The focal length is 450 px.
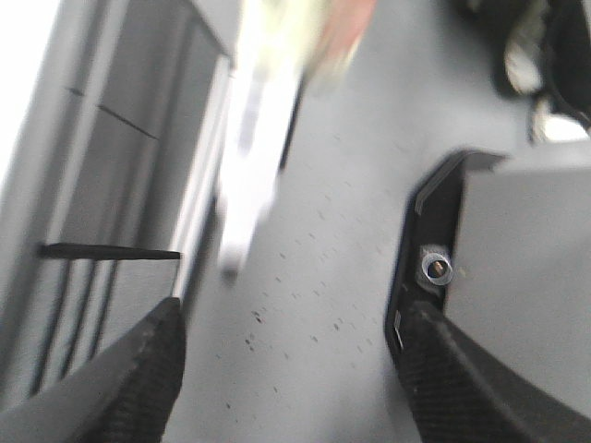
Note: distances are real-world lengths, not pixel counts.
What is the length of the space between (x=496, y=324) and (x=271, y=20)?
67.2 cm

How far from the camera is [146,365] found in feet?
0.284

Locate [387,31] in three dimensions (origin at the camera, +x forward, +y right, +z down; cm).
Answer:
(107.5, 21.4, -40.2)

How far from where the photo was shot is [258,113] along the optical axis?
0.093 m

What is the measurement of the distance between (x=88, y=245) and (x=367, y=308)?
69.9 centimetres

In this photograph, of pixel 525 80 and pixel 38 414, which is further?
pixel 525 80

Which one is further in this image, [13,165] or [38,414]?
[13,165]

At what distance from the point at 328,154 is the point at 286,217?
175 millimetres

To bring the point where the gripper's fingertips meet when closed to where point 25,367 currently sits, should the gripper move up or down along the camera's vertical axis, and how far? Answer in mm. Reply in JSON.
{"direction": "down", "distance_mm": 103}

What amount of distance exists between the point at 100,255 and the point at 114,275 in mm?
39

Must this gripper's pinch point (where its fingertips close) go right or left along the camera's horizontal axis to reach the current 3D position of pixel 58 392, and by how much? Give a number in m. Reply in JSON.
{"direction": "left", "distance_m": 0.036}

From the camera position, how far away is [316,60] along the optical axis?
0.312 feet

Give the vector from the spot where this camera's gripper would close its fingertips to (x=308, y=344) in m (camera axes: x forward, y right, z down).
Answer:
(0.896, 0.029, 0.281)

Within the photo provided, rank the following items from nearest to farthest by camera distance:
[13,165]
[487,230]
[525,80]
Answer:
[13,165] → [487,230] → [525,80]

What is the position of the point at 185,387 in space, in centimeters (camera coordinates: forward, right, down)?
(103.2, -25.0, 41.4)

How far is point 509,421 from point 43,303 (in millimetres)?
404

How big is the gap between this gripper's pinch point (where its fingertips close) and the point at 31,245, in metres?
0.326

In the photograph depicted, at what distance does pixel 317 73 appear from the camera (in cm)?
9.9

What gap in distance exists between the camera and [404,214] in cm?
101.4

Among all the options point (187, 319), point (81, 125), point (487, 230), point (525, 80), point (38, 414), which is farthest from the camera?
point (187, 319)

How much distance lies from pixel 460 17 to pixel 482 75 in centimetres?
14.5

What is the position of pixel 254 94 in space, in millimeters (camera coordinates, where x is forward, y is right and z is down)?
(92, -8, -22)

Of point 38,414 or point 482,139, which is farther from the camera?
point 482,139

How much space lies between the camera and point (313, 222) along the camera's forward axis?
1045 mm

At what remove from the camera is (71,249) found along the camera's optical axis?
0.405m

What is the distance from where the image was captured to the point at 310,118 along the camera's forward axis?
42.28 inches

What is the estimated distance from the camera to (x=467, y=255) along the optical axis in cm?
78.4
